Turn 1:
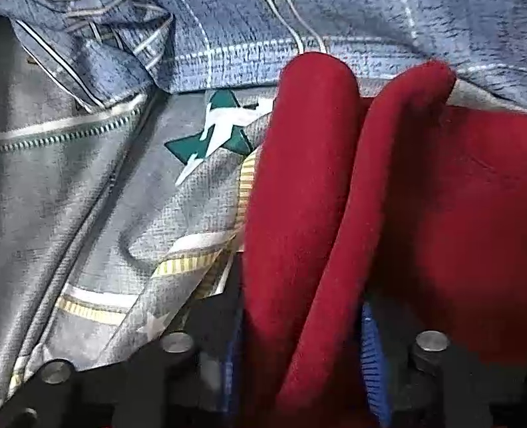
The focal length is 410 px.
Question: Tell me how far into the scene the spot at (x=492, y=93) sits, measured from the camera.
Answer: Approx. 17.3 centimeters.

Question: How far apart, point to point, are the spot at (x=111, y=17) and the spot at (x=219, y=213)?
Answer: Approx. 16.6 centimeters.

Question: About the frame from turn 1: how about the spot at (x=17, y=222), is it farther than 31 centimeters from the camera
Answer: No.

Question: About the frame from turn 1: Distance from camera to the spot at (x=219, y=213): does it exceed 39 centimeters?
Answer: No.

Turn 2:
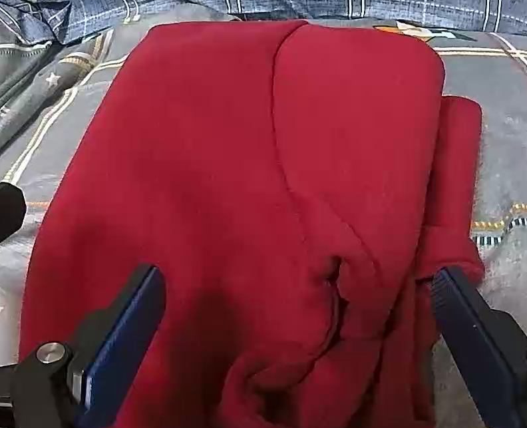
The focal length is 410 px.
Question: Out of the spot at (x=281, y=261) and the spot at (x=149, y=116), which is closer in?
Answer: The spot at (x=281, y=261).

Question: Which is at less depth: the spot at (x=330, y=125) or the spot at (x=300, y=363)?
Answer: The spot at (x=300, y=363).

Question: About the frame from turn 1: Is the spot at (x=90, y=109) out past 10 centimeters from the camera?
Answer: Yes.

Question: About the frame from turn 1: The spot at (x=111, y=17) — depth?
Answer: Approx. 24.5 centimeters.

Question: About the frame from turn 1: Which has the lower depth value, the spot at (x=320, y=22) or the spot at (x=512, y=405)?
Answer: The spot at (x=512, y=405).

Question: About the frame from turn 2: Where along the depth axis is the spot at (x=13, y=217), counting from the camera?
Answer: Approx. 13.4 centimeters.

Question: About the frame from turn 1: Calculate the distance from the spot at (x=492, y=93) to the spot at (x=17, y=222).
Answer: Approx. 29.3 centimeters.

